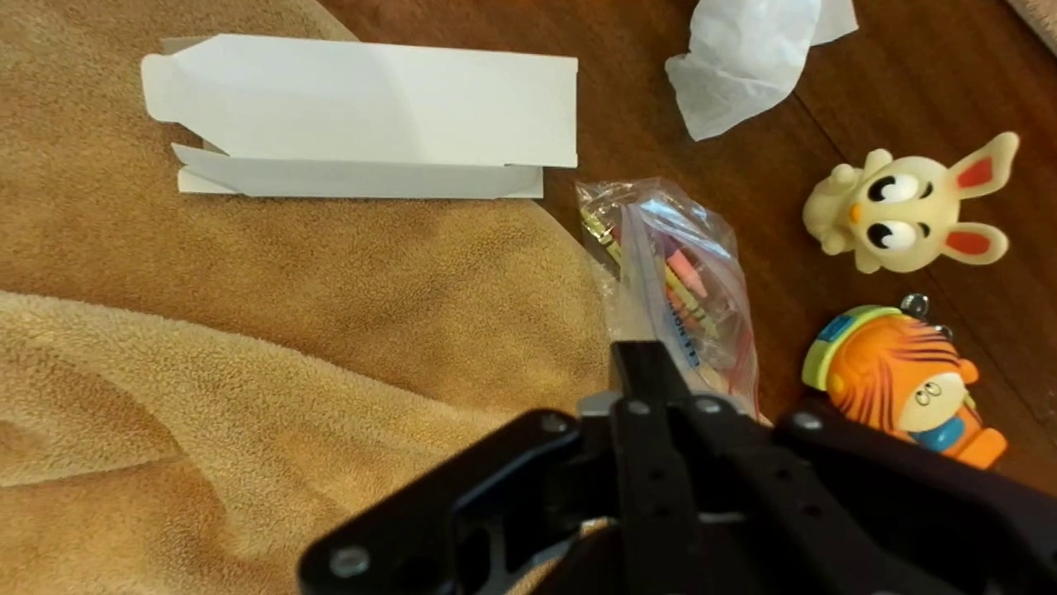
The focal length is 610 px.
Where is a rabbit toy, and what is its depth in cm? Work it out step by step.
Position in the image: (899, 211)
Opposite edges: (907, 156), (923, 268)
Span in pixels = √((923 - 907)² + (268 - 156)²) = 113 px
True span ≈ 5.8 cm
Distance from the camera = focal length · true span / span in pixels = 610 · 5.8 / 113 = 31.3 cm
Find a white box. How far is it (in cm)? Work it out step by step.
Position in the image: (395, 108)
Opposite edges: (147, 113), (575, 122)
Span in pixels = √((575 - 147)² + (122 - 113)²) = 428 px
True span ≈ 19.5 cm
Distance from the camera = focal length · true span / span in pixels = 610 · 19.5 / 428 = 27.8 cm
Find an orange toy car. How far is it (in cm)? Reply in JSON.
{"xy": [905, 384], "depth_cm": 37.3}
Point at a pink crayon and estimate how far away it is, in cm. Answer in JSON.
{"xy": [686, 273], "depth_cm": 35.5}
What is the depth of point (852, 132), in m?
0.387
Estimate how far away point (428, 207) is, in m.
0.337
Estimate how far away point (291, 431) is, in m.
0.335
